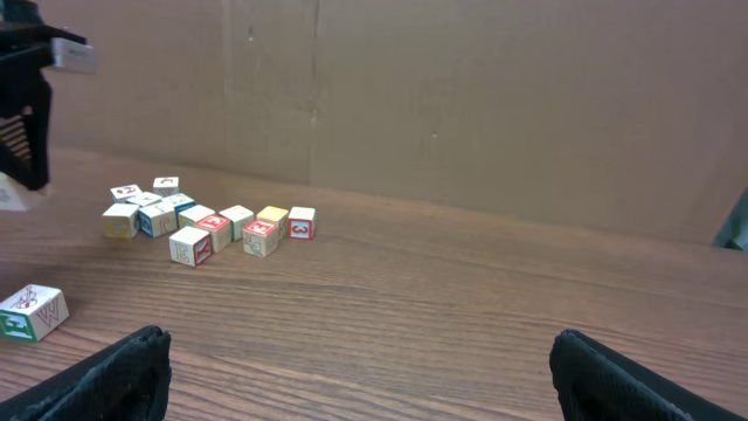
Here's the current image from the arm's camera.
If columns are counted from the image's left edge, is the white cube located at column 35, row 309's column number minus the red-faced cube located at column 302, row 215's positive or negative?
negative
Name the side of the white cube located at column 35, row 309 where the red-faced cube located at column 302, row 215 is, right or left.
right
